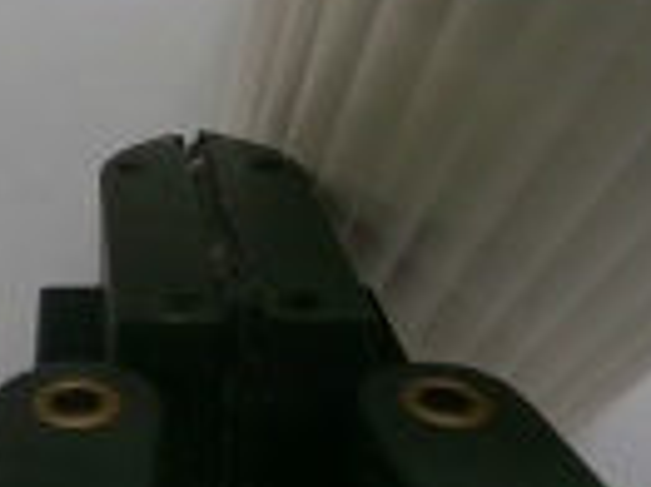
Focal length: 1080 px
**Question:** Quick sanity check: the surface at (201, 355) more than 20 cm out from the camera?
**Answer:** nope

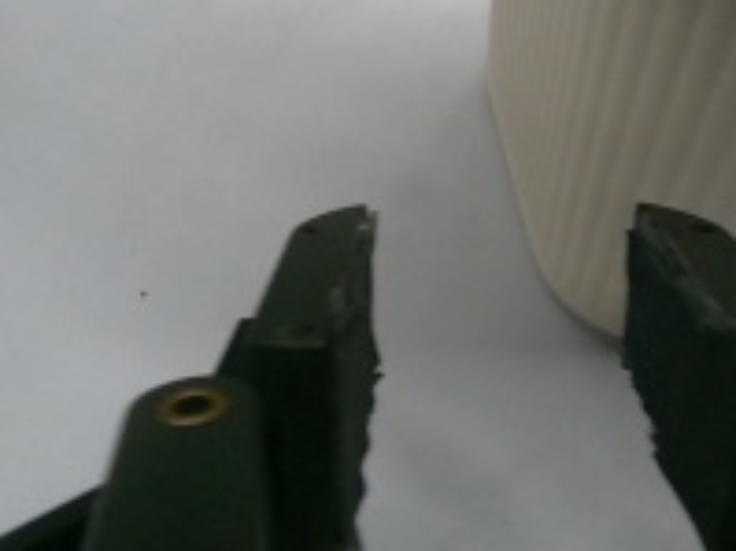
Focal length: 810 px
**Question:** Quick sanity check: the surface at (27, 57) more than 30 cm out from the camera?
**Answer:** nope

